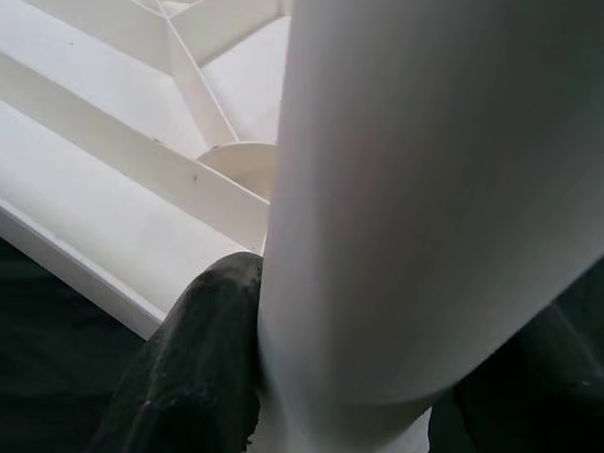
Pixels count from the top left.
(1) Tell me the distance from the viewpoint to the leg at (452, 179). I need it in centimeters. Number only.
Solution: 4.7
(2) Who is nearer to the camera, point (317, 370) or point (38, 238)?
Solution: point (317, 370)
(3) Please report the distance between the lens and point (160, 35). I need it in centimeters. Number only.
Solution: 22.6
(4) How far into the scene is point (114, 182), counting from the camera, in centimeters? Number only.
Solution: 19.2
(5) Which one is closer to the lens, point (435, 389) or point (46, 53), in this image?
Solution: point (435, 389)
